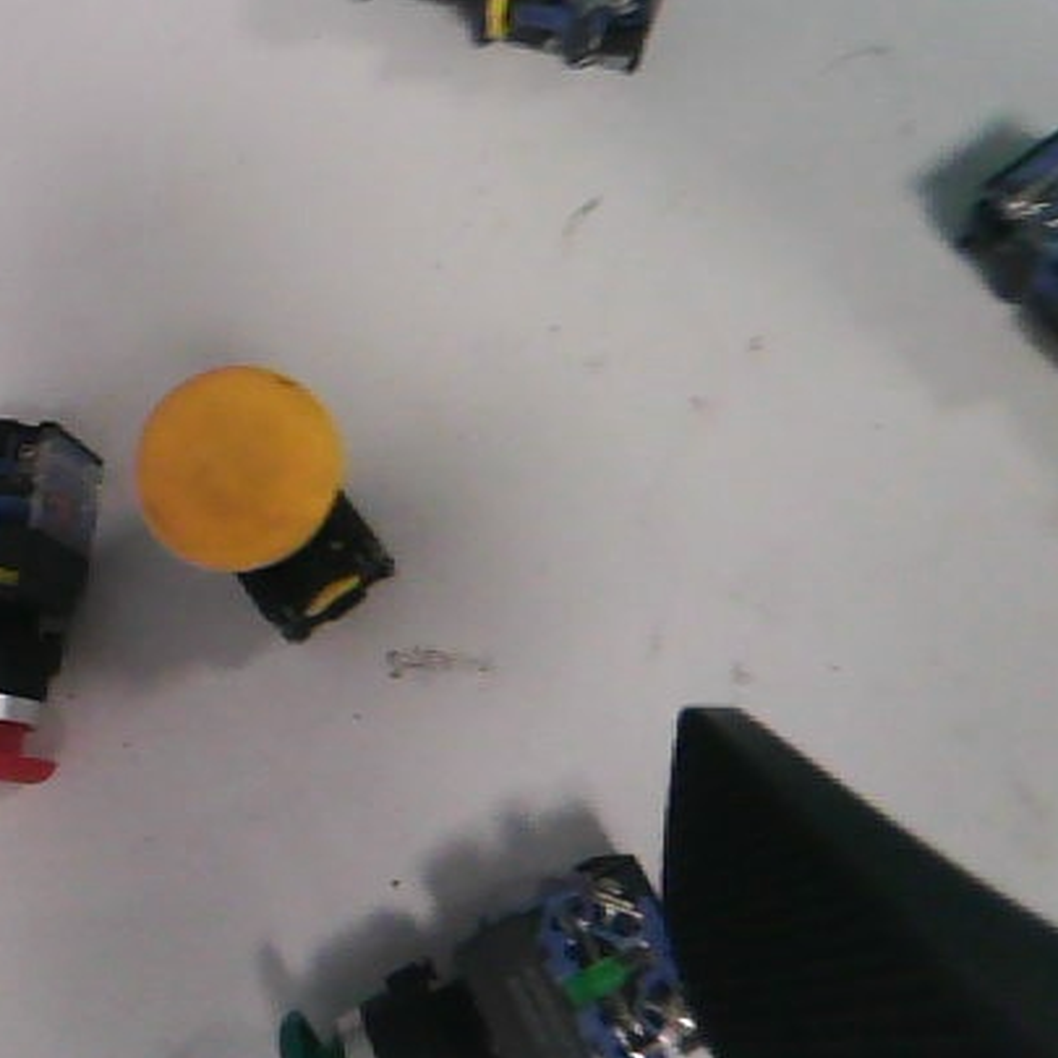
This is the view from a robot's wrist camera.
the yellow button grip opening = 39mm
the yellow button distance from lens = 235mm
